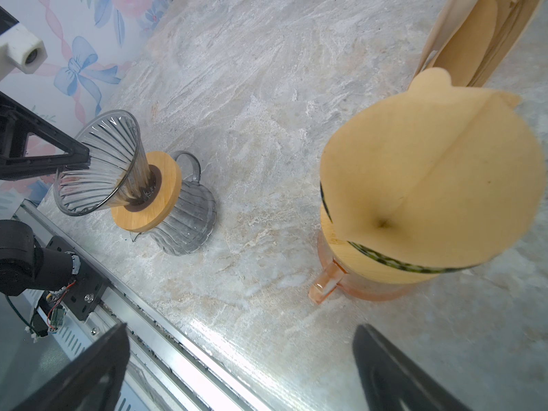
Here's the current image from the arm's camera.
Projected onto the approach axis, the distance from the fingertips to the rail located at [173, 352] comes to 5.2 inches.
The coffee filter located at [429, 170] is located 6.0 inches from the end effector's fingertips.
The side of the gripper that the rail located at [173, 352] is on is the left.
On the wrist cam picture, the rail located at [173, 352] is away from where the fingers aim, vertically, by 8.5 inches down.
